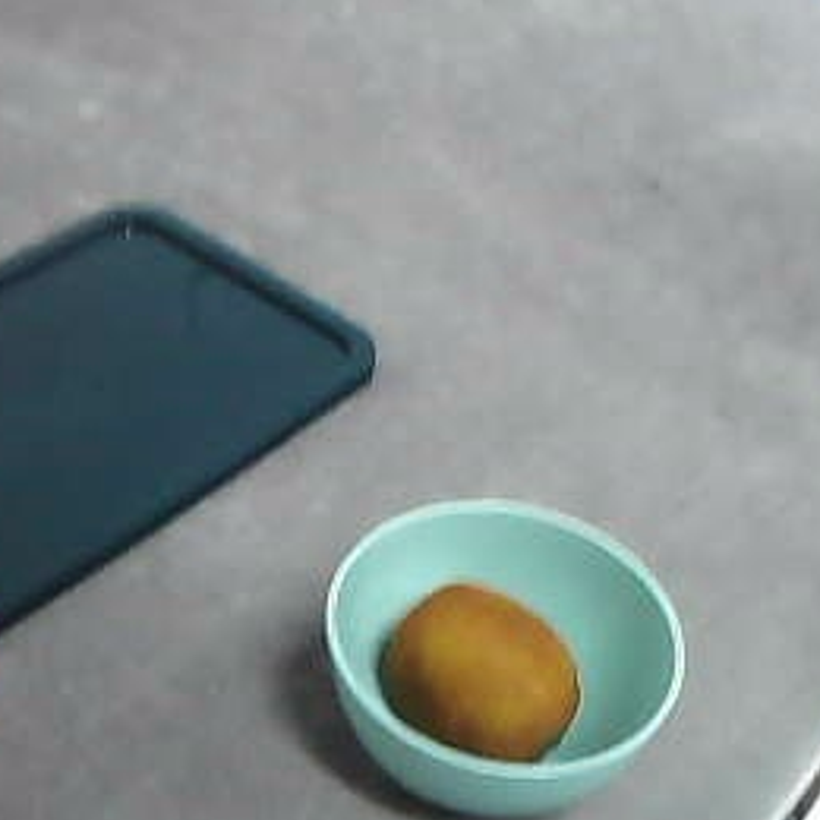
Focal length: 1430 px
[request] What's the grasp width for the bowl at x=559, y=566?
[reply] About 11.9 cm.
